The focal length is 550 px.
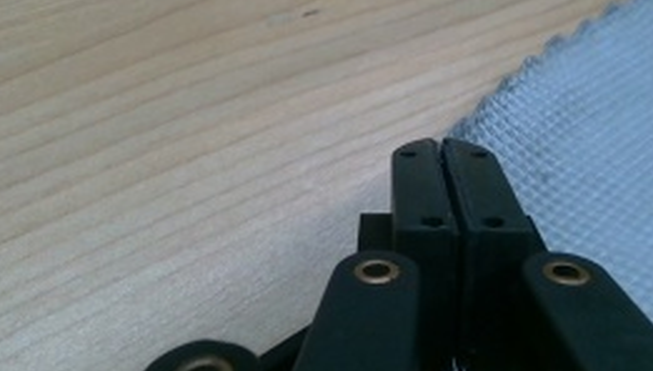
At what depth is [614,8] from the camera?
176 mm

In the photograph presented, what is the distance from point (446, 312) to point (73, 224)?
0.09 meters

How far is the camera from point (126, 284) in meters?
0.12

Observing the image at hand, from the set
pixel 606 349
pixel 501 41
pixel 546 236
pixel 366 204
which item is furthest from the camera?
pixel 501 41

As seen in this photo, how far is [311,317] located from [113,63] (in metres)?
0.09

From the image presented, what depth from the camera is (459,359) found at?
81 millimetres

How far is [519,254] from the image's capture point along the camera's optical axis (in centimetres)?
7.5

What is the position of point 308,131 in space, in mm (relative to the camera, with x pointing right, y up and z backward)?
(-4, 14, -143)

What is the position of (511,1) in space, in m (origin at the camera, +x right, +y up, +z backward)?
(0.065, 0.064, -0.180)

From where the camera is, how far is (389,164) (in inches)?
5.51

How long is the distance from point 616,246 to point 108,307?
0.11m

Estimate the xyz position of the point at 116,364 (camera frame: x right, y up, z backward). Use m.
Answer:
(-0.040, -0.034, -0.111)

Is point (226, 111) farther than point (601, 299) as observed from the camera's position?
Yes

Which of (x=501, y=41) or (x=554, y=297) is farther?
(x=501, y=41)

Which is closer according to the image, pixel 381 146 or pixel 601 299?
pixel 601 299

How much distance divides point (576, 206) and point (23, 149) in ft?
0.42

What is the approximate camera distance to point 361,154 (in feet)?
0.46

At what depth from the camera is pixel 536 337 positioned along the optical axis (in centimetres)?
6.5

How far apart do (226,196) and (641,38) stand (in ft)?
0.45

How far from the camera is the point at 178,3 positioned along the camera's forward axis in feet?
0.54

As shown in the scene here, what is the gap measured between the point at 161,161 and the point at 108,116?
0.063ft

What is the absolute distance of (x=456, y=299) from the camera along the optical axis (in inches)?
3.09

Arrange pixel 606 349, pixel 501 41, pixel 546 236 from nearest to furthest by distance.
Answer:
pixel 606 349, pixel 546 236, pixel 501 41
